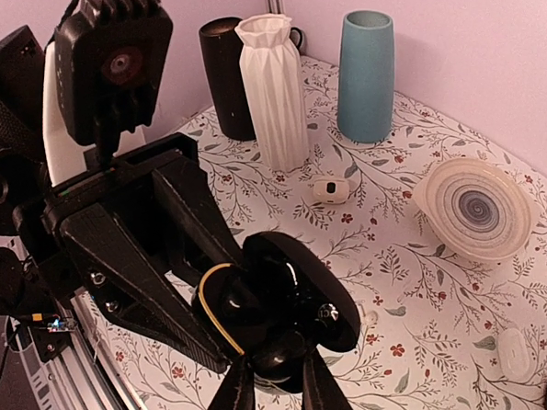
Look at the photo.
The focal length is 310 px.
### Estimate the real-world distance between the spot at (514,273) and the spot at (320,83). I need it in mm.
530 mm

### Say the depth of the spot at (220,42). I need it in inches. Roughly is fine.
16 in

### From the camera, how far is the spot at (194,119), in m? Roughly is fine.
0.64 m

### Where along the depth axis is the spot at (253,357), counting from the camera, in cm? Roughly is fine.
9 cm

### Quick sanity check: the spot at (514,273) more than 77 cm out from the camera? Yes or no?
No

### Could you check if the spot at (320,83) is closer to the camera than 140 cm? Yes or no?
Yes

